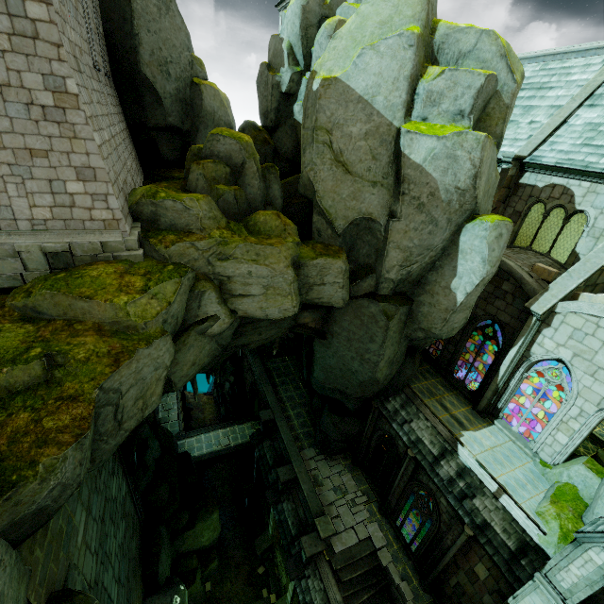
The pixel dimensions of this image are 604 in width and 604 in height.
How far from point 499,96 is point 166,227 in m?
12.7

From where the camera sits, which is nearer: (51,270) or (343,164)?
(51,270)

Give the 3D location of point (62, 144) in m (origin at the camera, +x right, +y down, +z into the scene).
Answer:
(-6.49, -4.26, 8.20)

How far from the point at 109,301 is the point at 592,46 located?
86.2ft

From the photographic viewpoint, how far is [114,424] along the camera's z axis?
6.70m

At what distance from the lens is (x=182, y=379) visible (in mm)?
9703

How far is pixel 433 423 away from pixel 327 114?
1484 centimetres

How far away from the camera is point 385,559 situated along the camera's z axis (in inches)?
628

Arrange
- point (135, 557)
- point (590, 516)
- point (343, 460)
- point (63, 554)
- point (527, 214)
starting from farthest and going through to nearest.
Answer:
1. point (343, 460)
2. point (527, 214)
3. point (135, 557)
4. point (590, 516)
5. point (63, 554)

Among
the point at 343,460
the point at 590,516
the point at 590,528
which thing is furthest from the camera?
the point at 343,460

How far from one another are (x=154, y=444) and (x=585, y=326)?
2037 centimetres

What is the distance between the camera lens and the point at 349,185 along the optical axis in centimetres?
1170

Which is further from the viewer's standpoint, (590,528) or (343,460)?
(343,460)

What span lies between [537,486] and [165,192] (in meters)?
18.9

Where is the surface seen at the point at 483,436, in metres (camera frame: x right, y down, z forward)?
(8.64, 6.40, 14.37)

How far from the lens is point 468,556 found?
41.9 ft

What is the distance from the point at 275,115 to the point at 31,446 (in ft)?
66.8

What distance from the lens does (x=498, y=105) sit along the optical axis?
35.2ft

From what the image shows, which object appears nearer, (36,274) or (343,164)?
(36,274)

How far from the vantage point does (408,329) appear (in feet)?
45.9

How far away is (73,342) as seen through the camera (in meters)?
6.93

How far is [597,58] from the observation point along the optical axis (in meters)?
16.1

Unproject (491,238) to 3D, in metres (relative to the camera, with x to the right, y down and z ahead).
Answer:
(6.72, -2.26, 10.73)
